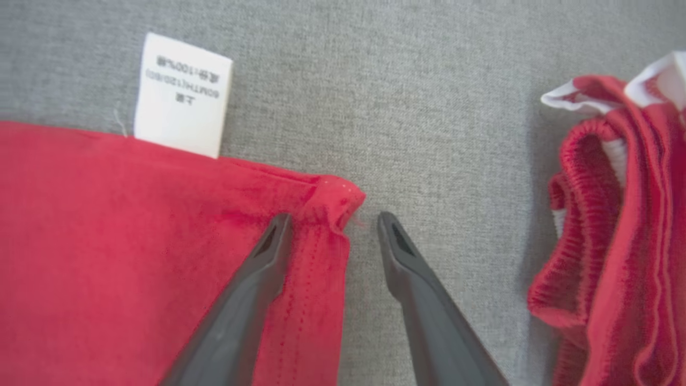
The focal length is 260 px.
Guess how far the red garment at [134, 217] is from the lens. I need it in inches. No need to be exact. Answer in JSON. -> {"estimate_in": 4}
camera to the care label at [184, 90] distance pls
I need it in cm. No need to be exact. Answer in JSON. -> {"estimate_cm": 9}
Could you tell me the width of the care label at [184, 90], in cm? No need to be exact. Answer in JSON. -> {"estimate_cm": 3}
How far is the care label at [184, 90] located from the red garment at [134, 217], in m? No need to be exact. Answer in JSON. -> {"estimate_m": 0.05}
